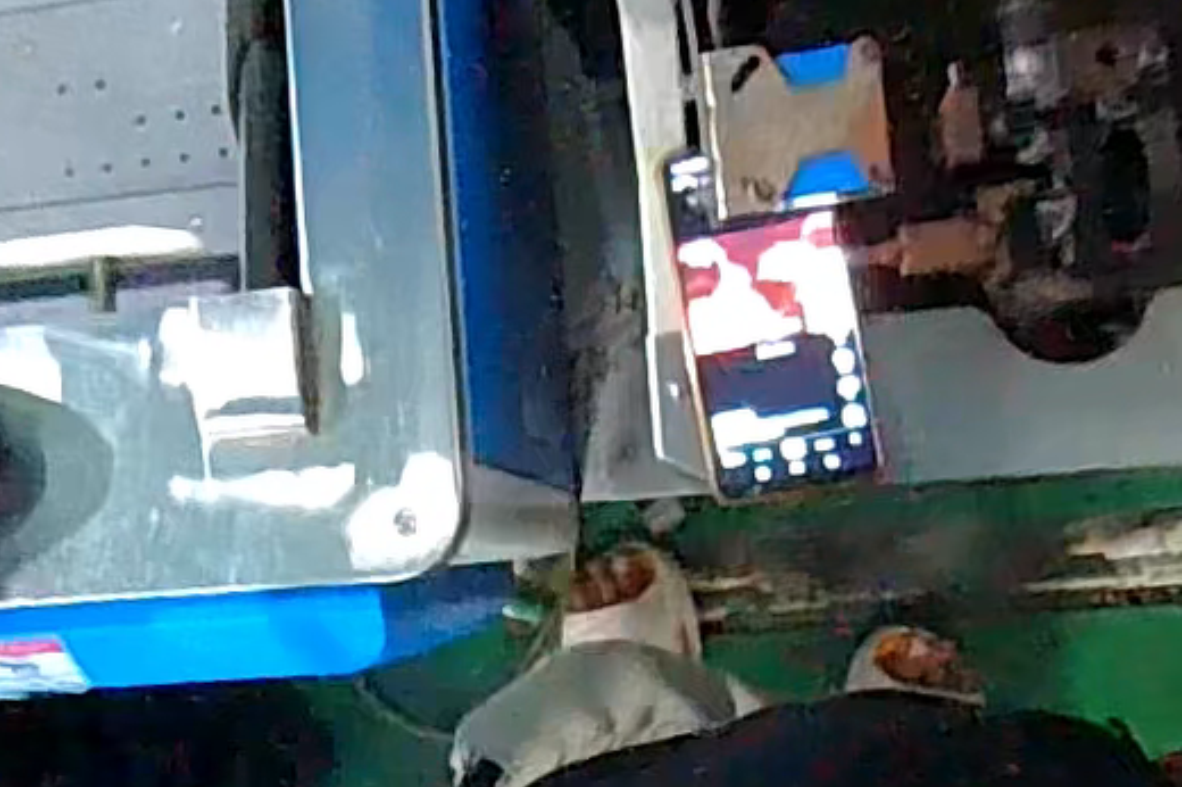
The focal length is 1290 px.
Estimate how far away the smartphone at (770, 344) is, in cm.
60.1
